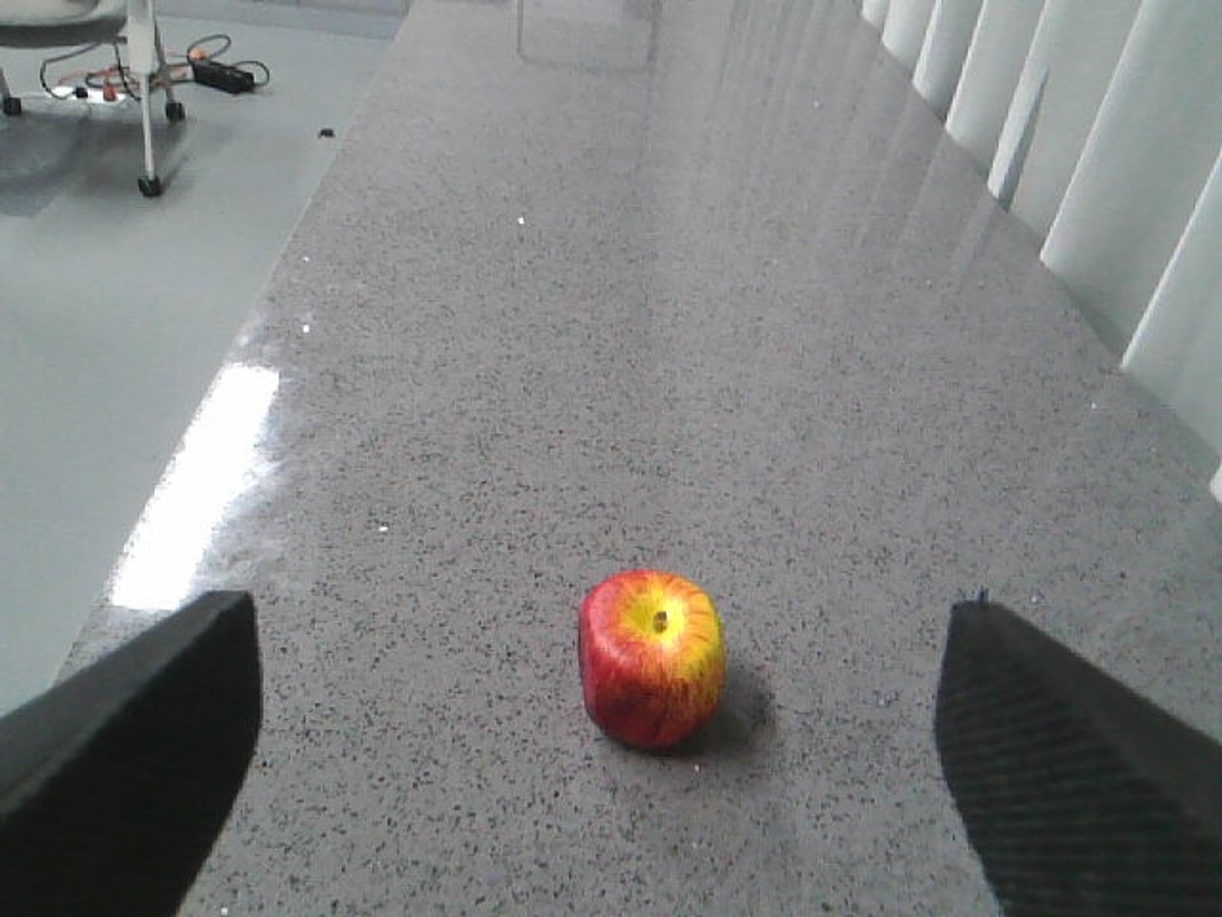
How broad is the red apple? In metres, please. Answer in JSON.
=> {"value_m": 0.062}
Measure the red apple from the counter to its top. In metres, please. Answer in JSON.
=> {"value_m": 0.066}
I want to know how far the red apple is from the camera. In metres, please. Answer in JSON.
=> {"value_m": 0.397}
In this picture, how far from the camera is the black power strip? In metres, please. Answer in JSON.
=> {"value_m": 3.180}
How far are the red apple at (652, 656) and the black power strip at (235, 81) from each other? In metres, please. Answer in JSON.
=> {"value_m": 3.308}
